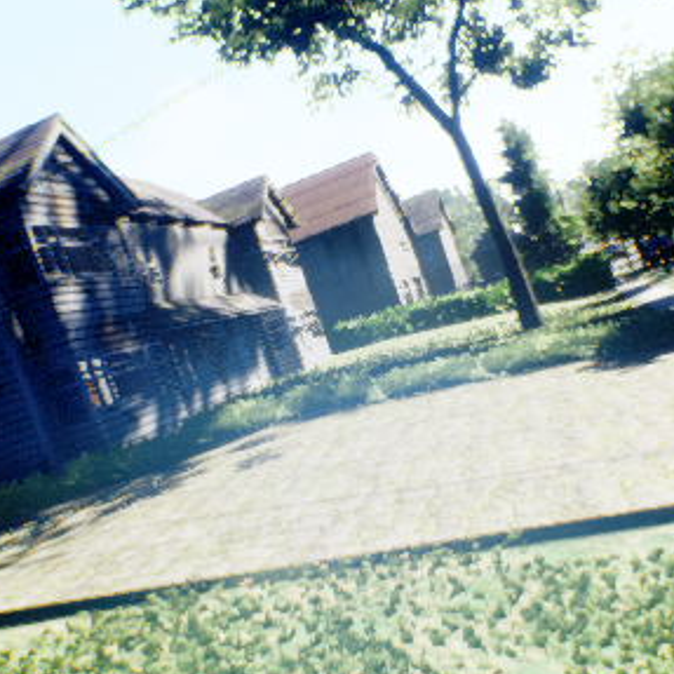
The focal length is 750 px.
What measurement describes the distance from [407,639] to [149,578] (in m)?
3.79

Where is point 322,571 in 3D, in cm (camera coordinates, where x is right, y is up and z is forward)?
(-12, -228, 726)

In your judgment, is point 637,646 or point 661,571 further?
point 661,571

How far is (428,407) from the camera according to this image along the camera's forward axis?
15.1 m

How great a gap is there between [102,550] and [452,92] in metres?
21.3

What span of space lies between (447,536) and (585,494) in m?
1.48

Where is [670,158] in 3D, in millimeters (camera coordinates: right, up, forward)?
(8204, 4346, 18040)

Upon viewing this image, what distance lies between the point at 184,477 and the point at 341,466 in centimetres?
398

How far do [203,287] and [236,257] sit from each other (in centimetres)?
428

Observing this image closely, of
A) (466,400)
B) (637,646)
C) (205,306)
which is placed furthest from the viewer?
(205,306)

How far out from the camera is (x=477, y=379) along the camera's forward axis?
17022 mm

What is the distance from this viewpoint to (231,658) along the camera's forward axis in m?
6.09

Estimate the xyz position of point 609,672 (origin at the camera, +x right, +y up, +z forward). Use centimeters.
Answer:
(170, -209, 454)

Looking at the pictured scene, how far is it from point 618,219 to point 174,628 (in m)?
38.0

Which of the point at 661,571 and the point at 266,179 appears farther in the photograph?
the point at 266,179

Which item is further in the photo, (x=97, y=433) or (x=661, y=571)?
(x=97, y=433)

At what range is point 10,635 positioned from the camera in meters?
8.18

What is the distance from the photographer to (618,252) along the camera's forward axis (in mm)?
71312

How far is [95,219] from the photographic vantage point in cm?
2118

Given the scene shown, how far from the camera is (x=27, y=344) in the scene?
1870 cm

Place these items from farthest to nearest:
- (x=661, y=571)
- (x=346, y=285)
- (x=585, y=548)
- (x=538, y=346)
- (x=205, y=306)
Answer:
1. (x=346, y=285)
2. (x=205, y=306)
3. (x=538, y=346)
4. (x=585, y=548)
5. (x=661, y=571)

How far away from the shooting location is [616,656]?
15.4ft

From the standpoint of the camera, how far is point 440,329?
36.9 m
